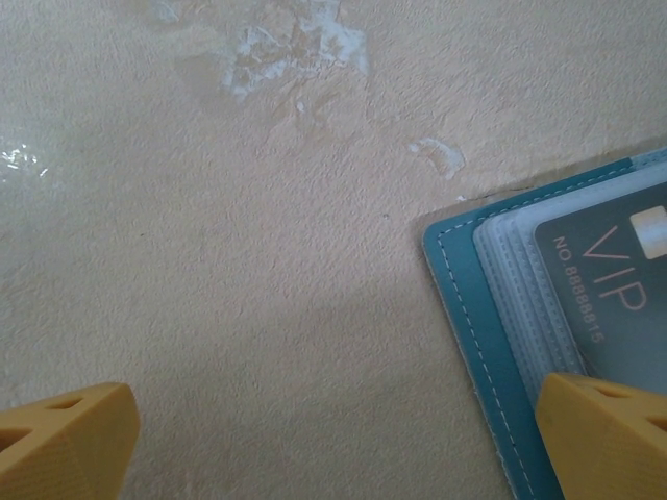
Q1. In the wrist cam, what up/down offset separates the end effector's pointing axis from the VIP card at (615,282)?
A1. 2.4 cm up

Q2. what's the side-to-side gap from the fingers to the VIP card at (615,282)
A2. 6.5 cm to the right

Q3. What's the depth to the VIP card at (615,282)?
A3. Approximately 9.3 cm

